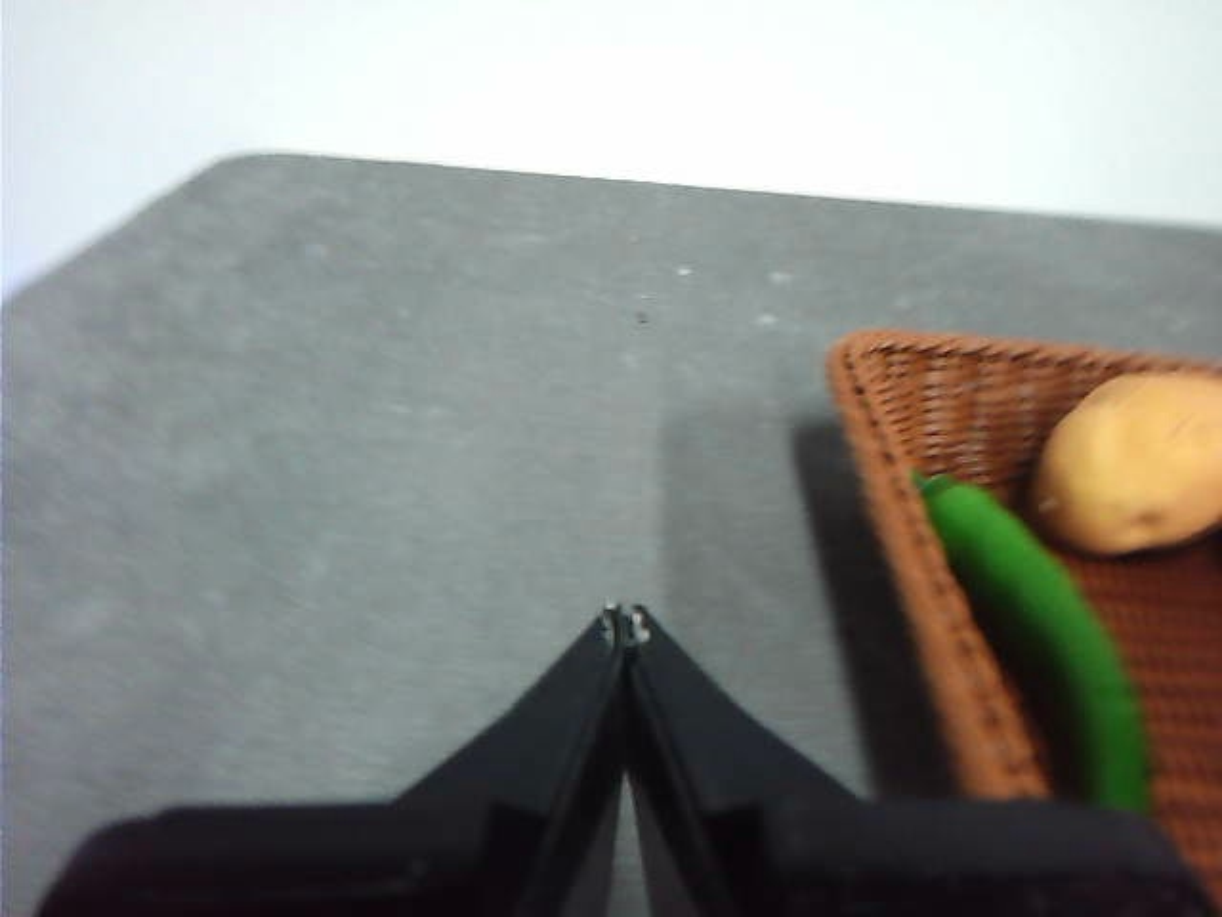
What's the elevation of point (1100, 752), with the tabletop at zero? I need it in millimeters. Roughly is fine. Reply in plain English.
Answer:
Its height is 24 mm.
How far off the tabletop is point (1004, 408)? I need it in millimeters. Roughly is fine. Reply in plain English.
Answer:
Its height is 35 mm.
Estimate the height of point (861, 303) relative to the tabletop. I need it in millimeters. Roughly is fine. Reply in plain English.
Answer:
It's 0 mm up.
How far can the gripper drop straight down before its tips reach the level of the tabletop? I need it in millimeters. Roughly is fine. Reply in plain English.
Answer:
The tips are 111 mm up.
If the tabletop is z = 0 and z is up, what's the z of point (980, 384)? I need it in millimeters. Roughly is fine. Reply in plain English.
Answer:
Its height is 44 mm.
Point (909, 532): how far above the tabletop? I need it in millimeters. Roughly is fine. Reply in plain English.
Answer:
It's 61 mm up.
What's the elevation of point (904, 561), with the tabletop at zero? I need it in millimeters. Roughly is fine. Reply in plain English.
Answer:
It's 59 mm up.
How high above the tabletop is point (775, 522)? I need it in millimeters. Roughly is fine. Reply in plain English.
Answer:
It's 0 mm up.
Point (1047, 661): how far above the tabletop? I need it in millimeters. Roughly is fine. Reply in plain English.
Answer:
Its height is 25 mm.
